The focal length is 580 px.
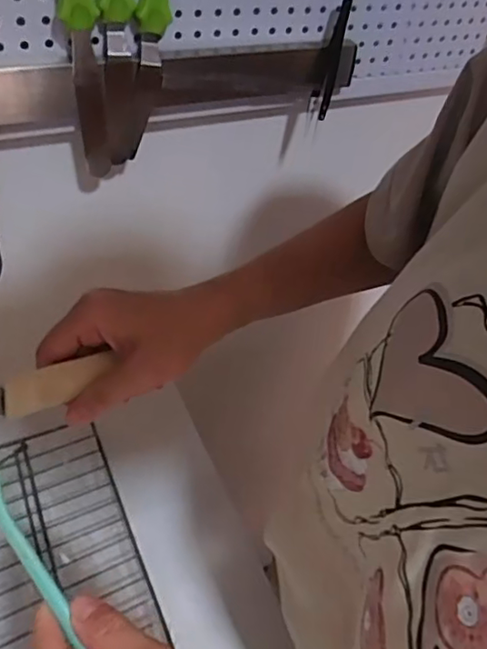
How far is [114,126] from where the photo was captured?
449 mm

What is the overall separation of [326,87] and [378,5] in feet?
0.29

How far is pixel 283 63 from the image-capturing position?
0.46 m

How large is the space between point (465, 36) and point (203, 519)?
1.784 ft

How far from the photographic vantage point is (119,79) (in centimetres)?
42.1

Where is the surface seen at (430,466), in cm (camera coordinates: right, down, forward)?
(7.9, 5.7, 24.9)

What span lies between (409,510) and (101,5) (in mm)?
359

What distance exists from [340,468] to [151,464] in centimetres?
33.0

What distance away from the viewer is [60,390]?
356 mm

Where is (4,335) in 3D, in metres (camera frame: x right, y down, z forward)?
(-0.221, 0.005, 0.559)

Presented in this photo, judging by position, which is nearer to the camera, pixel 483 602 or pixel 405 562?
pixel 483 602

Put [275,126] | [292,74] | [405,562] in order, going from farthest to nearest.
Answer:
[275,126] > [292,74] > [405,562]

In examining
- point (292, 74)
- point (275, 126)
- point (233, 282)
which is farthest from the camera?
point (275, 126)

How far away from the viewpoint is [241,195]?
60.3 centimetres

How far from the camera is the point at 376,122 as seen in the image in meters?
0.59

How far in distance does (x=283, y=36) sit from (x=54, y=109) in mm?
200

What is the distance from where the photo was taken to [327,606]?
15.11 inches

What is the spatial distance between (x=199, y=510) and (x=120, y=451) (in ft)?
0.32

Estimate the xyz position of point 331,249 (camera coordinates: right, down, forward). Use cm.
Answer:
(6.6, -5.8, 42.0)

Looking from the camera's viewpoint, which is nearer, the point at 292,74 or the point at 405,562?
the point at 405,562

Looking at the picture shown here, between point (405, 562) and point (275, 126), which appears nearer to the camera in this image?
point (405, 562)

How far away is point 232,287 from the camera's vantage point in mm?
387

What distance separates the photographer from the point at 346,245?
42.4 cm
